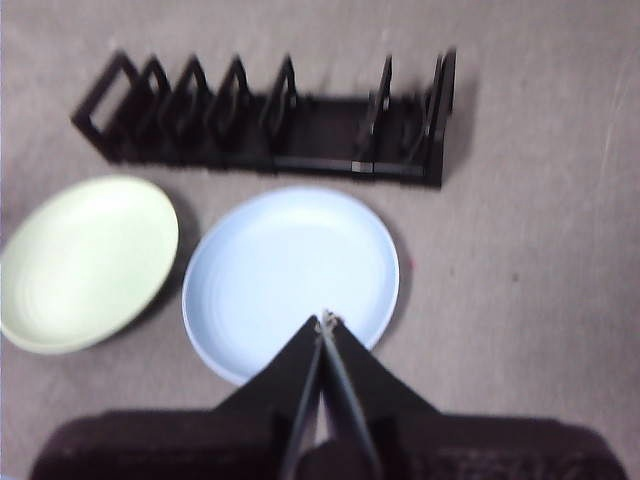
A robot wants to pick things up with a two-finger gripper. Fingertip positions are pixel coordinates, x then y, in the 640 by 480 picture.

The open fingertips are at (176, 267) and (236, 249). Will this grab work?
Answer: No

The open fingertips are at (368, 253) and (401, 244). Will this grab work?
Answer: Yes

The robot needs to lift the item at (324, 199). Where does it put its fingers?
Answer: [[291, 185], [301, 223]]

